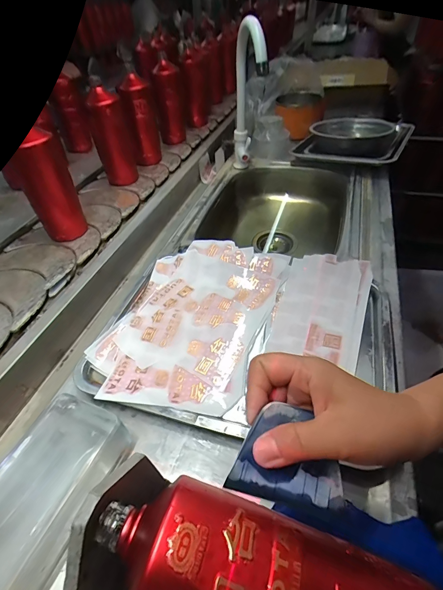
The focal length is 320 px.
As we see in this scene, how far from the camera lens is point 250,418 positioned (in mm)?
222

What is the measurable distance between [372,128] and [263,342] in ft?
2.489

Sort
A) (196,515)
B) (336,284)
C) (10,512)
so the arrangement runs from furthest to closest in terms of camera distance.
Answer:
(336,284) → (10,512) → (196,515)

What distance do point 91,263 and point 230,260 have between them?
24.1 centimetres

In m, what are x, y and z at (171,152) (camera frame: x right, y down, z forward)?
(-0.140, -0.395, 0.879)

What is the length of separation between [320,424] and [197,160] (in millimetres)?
761

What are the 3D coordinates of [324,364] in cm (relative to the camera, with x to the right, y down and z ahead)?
(7.5, 5.0, 22.8)

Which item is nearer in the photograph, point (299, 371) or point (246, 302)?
point (299, 371)

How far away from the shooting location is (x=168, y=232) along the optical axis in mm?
718

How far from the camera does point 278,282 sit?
508 millimetres

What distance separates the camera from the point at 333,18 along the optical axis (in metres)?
1.910

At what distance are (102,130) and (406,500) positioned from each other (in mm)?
793

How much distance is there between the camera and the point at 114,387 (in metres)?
0.391

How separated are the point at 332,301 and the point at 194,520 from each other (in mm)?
364

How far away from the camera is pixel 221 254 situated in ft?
1.804

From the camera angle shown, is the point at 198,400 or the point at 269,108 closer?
the point at 198,400

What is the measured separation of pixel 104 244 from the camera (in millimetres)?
601

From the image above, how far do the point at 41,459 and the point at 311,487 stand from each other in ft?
0.853

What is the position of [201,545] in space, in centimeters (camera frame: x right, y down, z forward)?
(-1.1, 14.0, 17.7)

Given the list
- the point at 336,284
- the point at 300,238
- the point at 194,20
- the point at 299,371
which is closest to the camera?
the point at 299,371

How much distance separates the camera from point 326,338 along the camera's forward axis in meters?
0.429

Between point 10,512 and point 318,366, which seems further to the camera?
point 10,512

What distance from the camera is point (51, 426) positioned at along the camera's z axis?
1.087ft
